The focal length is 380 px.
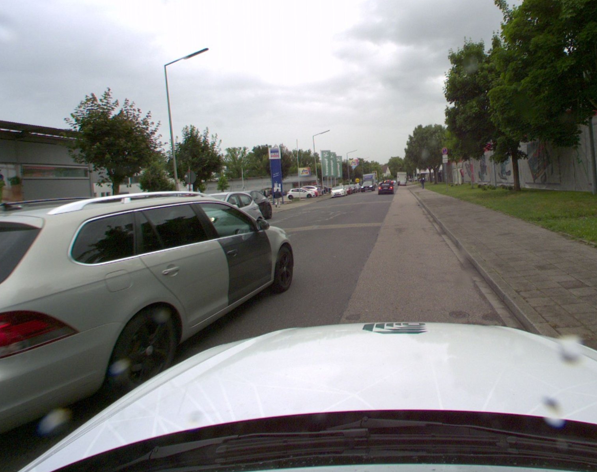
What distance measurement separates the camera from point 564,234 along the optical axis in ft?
22.7

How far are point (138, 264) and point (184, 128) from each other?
28351 millimetres

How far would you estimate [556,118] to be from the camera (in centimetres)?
1072

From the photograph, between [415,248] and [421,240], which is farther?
[421,240]

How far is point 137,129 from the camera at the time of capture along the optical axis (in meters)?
21.3

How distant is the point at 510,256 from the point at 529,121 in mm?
7525

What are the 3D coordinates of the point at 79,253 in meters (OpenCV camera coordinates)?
(-1.39, 0.09, 3.00)

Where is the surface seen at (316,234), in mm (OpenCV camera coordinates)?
(638, -45, 11540)

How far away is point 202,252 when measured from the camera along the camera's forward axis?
4.02 metres

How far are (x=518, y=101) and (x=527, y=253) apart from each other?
7660 mm

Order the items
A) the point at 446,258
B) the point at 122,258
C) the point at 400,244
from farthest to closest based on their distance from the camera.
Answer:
the point at 400,244 → the point at 446,258 → the point at 122,258

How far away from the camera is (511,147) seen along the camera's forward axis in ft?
58.1

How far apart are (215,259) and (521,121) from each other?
37.6ft

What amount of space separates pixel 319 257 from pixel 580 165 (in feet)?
50.2

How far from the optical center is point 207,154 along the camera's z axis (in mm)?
29322

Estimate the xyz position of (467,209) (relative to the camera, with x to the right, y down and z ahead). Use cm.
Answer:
(666, -92, 1404)

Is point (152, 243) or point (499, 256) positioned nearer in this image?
point (152, 243)

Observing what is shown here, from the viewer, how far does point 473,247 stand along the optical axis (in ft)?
23.2

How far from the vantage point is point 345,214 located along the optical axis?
18350mm

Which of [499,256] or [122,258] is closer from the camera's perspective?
[122,258]

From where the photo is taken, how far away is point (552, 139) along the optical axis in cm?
1056

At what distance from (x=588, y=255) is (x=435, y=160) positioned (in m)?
60.5

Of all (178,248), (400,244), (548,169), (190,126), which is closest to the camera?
(178,248)
